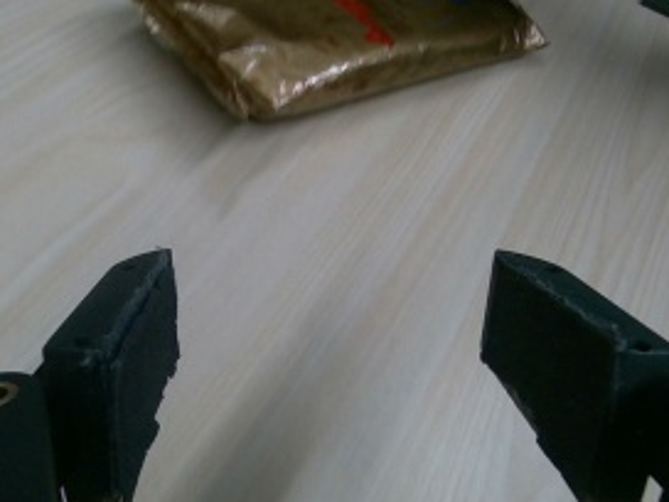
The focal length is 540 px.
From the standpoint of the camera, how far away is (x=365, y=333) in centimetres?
17.6

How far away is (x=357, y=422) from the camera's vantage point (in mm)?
160

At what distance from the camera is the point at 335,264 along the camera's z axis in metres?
0.19

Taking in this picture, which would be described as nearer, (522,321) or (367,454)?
(522,321)

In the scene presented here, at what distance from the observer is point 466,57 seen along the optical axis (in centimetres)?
25.1

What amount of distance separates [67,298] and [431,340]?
11.7 centimetres

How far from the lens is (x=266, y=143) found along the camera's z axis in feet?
0.68

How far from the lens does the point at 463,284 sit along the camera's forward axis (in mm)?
196

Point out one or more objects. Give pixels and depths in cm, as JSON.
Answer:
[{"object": "gold foil packet", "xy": [323, 25], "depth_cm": 21.8}]

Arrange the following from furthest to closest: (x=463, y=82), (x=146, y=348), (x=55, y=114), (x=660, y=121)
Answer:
(x=660, y=121) → (x=463, y=82) → (x=55, y=114) → (x=146, y=348)

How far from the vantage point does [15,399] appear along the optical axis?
6.2cm

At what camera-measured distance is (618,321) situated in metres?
0.08

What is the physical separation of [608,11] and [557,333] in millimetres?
316

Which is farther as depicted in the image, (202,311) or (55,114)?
(55,114)

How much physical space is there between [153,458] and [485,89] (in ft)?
0.70

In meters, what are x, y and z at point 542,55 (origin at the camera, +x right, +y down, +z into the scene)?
(0.107, -0.101, 0.287)

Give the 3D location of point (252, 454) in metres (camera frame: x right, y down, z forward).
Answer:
(-0.023, 0.057, 0.147)

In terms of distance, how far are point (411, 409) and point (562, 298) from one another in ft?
0.31
